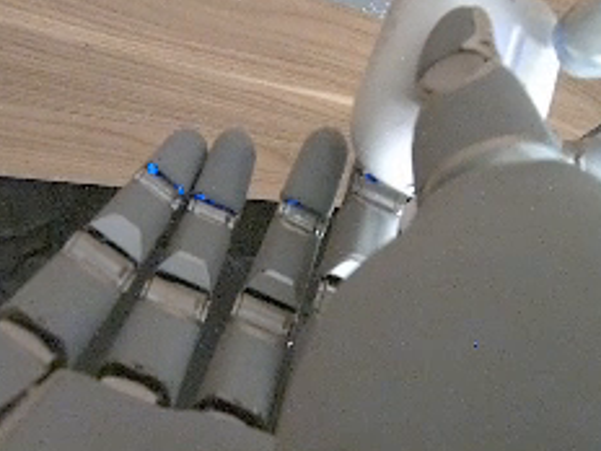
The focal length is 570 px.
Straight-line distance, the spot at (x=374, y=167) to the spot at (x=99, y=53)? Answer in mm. Around 333 millimeters, point to point.
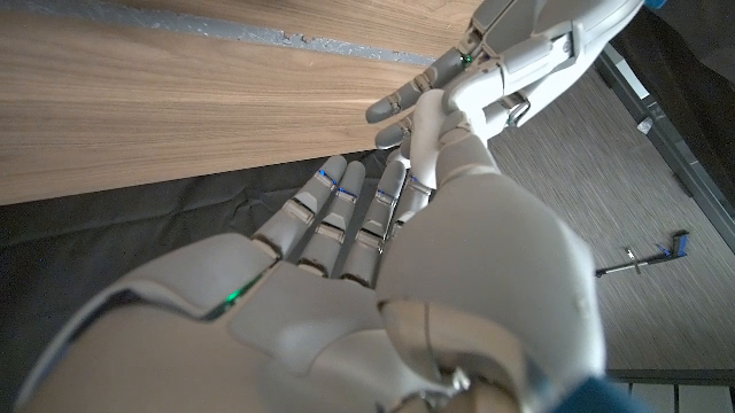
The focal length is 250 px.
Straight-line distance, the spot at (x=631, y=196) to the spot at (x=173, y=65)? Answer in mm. Around 1858 millimeters, point to point.
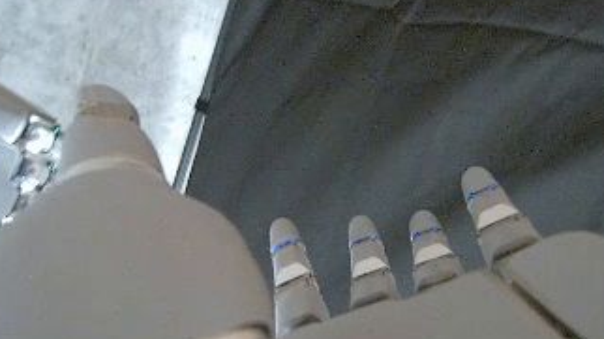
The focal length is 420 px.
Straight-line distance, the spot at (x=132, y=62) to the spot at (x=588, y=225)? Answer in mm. Around 746 millimeters, point to point.
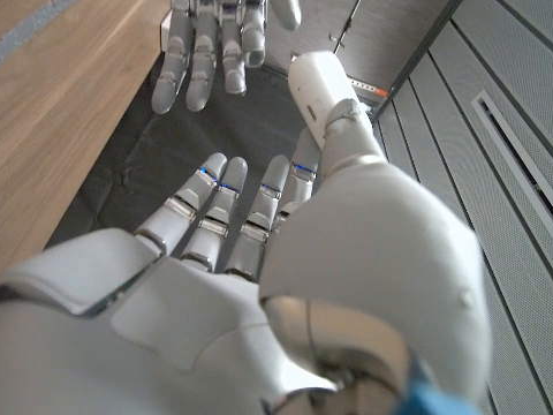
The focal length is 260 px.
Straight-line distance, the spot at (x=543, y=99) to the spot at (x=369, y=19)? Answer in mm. Around 1087 millimeters, point to point.
